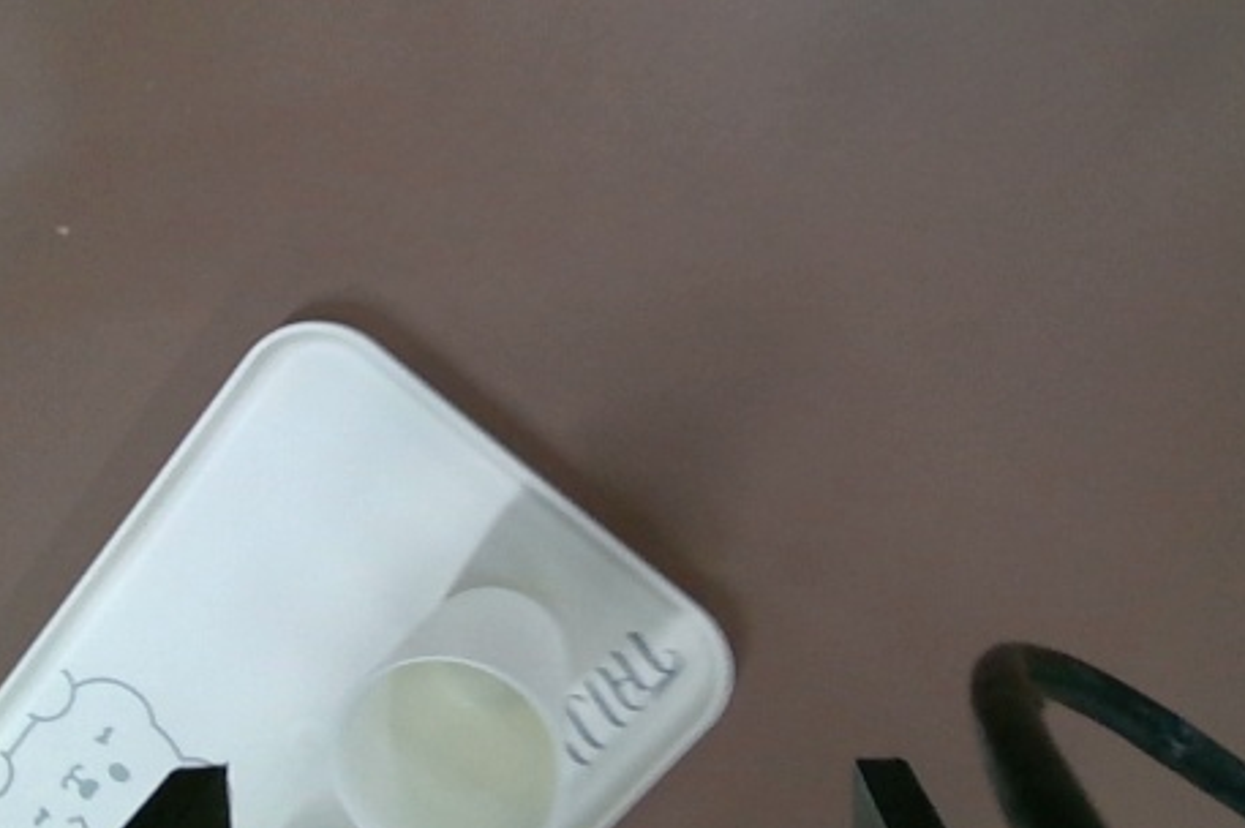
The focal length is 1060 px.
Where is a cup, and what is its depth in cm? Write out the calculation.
Position in the image: (437, 736)
Edges: (341, 718), (556, 736)
Size in the image = √((556 - 341)² + (736 - 718)²) = 216 px
Physical size ≈ 6.9 cm
Distance = focal length × physical size / size in the image = 1060 × 6.9 / 216 = 33.9 cm
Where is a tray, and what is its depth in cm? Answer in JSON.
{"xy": [328, 499], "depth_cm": 39.9}
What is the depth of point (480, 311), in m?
0.384
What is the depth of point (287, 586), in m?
0.409
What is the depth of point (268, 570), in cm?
40.8
